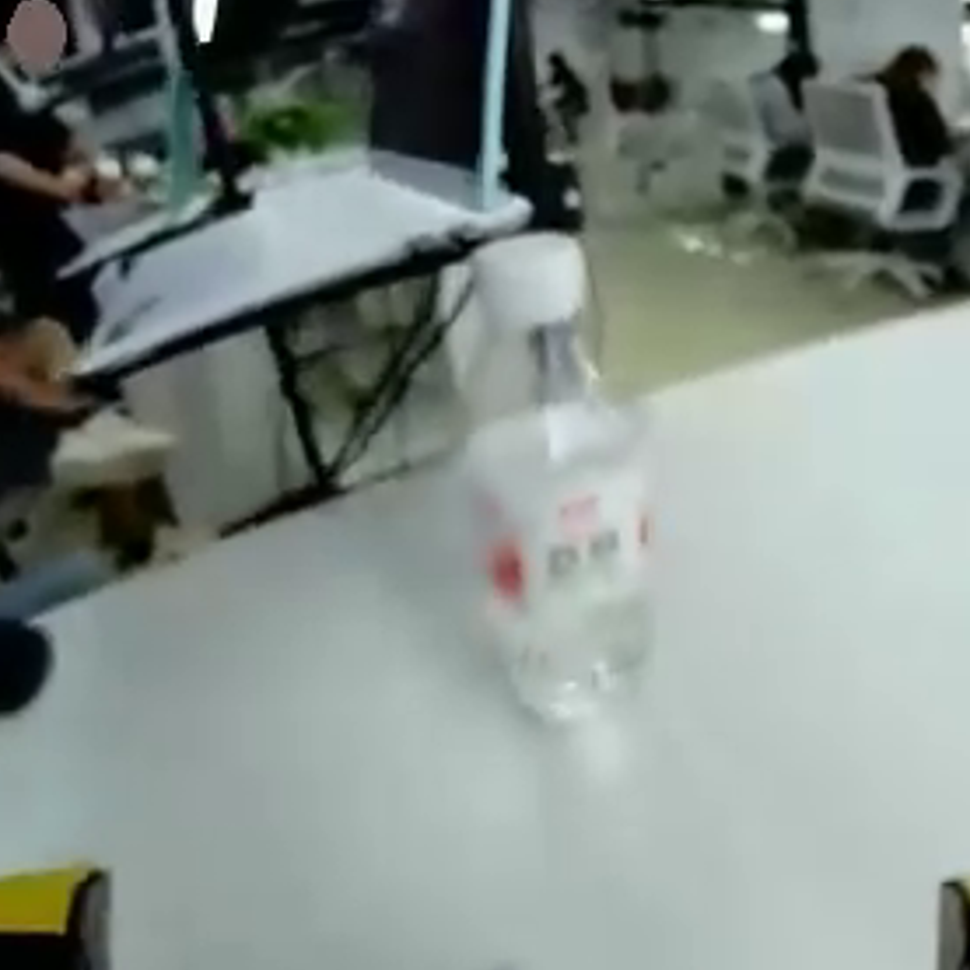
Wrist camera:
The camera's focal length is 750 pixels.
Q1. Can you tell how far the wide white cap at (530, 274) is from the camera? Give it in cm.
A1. 19.1 centimeters, roughly.

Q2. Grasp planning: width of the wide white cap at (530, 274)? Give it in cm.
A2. Somewhere near 3.0 centimeters.

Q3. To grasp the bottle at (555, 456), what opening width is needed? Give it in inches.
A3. Something like 2.0 inches.

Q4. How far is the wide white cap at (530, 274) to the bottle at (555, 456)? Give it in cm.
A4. Around 5.3 centimeters.

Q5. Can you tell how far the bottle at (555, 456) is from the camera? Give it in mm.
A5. Close to 214 millimeters.

